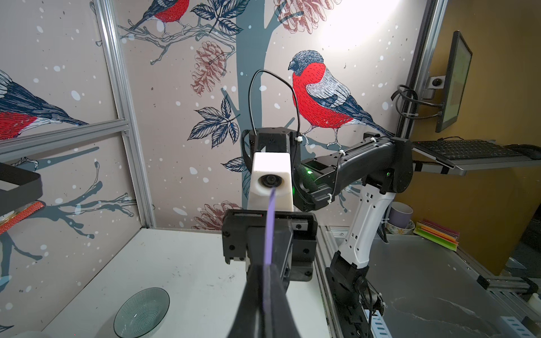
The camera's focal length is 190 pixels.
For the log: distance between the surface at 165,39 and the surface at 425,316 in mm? 1106 mm
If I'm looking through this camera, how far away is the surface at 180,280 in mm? Approximately 596 mm.
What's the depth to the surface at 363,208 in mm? Approximately 468 mm.
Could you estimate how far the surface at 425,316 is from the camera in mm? 520 mm.
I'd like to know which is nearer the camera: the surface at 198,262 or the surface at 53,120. The surface at 53,120 is closer.
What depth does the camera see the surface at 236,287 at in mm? 581 mm from the camera.
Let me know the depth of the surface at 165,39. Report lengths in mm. I'd say 634 mm.
